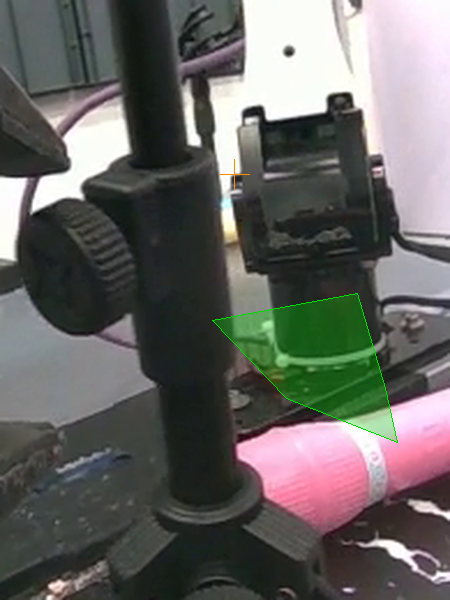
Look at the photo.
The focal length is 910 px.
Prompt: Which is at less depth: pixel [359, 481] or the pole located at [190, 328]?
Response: the pole located at [190, 328]

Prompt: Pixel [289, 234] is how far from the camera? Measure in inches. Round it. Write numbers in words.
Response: nineteen inches

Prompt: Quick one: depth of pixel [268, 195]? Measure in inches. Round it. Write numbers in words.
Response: nineteen inches

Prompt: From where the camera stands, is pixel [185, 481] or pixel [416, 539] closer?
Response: pixel [185, 481]

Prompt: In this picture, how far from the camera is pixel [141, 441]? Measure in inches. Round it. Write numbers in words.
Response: nineteen inches

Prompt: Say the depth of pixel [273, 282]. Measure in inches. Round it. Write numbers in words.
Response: twenty inches

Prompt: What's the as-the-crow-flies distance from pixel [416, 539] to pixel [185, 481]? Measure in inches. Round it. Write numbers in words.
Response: eight inches

